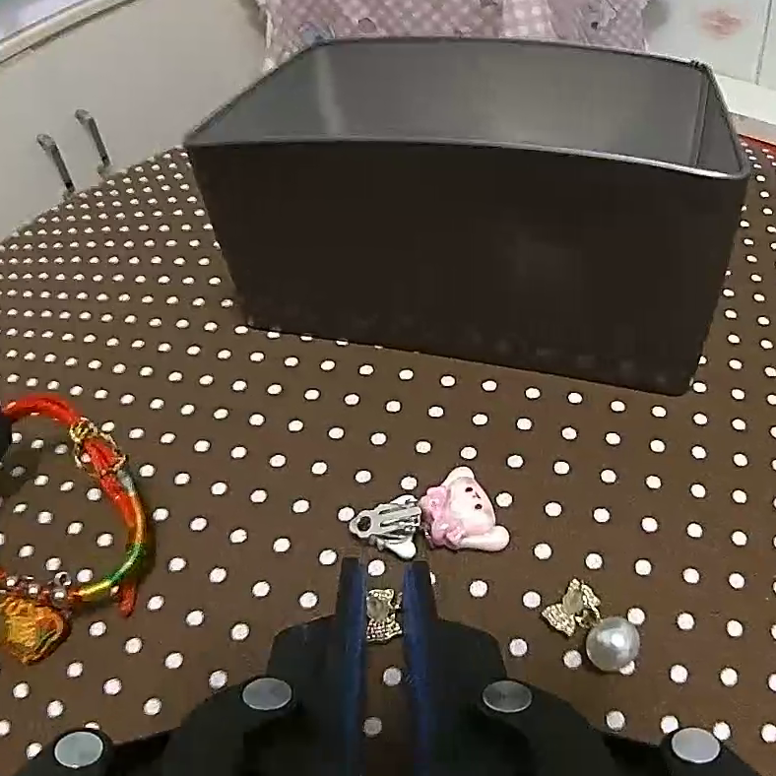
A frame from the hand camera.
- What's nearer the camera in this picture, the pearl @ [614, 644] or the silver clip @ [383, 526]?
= pearl
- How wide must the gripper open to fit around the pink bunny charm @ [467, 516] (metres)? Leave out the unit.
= 0.017
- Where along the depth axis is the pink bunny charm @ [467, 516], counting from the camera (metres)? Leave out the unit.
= 0.133
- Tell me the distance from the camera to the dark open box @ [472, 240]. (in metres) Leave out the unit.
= 0.138
